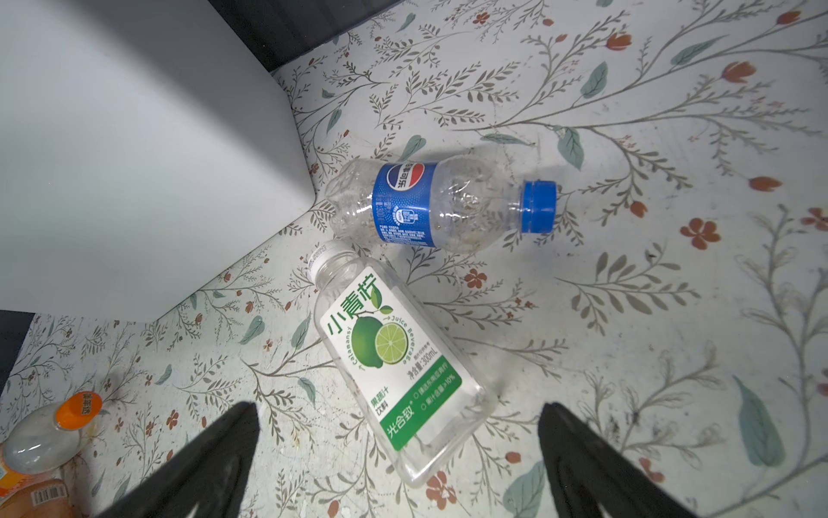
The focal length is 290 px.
Right now, the lime-labelled bottle at x=424, y=396 is 0.07 m from the gripper tips.
The blue-labelled bottle at x=450, y=203 lies ahead of the gripper tips, along the gripper axis, by 0.11 m.
I need to move sideways to line up with the blue-labelled bottle at x=450, y=203, and the move is 0.03 m to the right.
